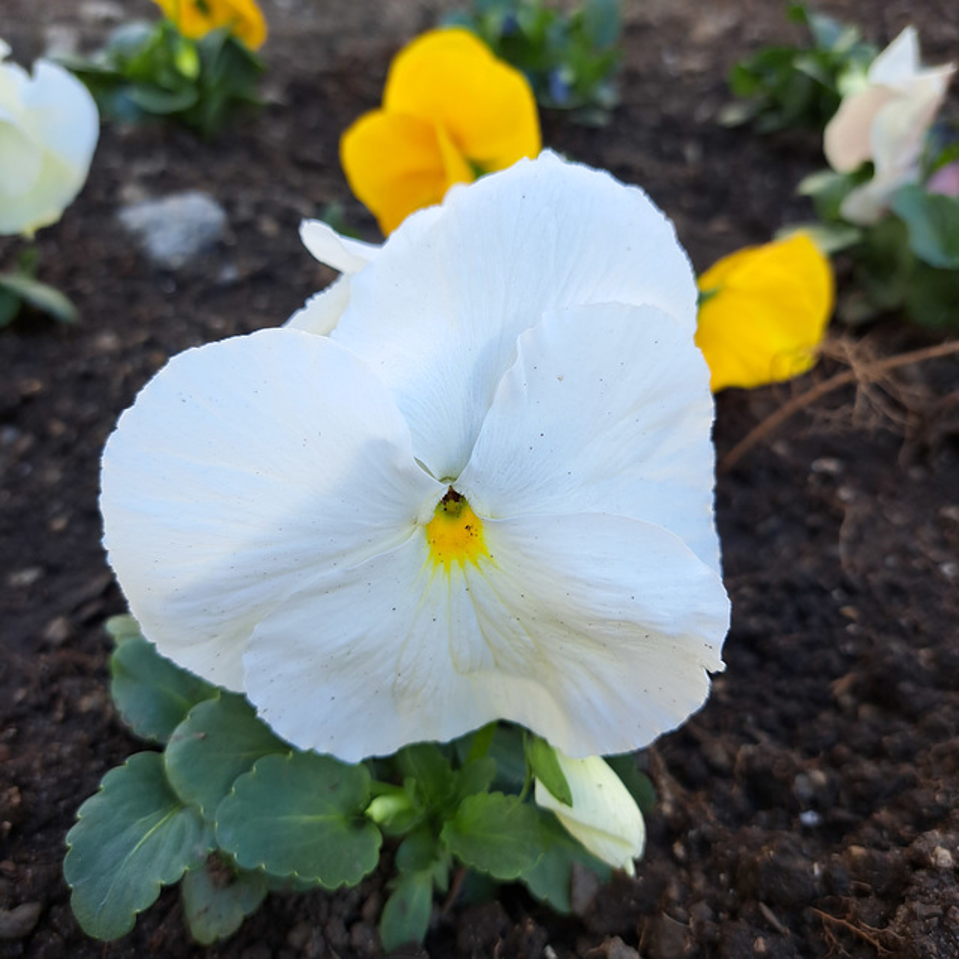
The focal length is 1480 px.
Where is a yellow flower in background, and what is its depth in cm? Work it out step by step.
Location: (438, 126)
Opposite edges: (355, 194), (510, 66)
Span in the image = √((510 - 355)² + (194 - 66)²) = 201 px
Physical span ≈ 4.6 cm
Distance = focal length · physical span / span in the image = 1480 · 4.6 / 201 = 33.9 cm
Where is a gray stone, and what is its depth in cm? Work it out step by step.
Location: (176, 227)
Opposite edges: (128, 230), (225, 222)
Span in the image = √((225 - 128)² + (230 - 222)²) = 97 px
Physical span ≈ 2.7 cm
Distance = focal length · physical span / span in the image = 1480 · 2.7 / 97 = 41.2 cm
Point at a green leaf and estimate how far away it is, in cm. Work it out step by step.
Location: (131, 845)
Opposite edges: (89, 934), (162, 758)
Span in the image = √((162 - 89)² + (934 - 758)²) = 191 px
Physical span ≈ 2.8 cm
Distance = focal length · physical span / span in the image = 1480 · 2.8 / 191 = 21.7 cm
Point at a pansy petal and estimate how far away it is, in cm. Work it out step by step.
Location: (496, 642)
Opposite edges: (249, 673), (725, 615)
Span in the image = √((725 - 249)² + (673 - 615)²) = 480 px
Physical span ≈ 6.1 cm
Distance = focal length · physical span / span in the image = 1480 · 6.1 / 480 = 18.8 cm
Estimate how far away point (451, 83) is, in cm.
33.9
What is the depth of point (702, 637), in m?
0.181
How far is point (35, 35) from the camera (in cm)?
50.2
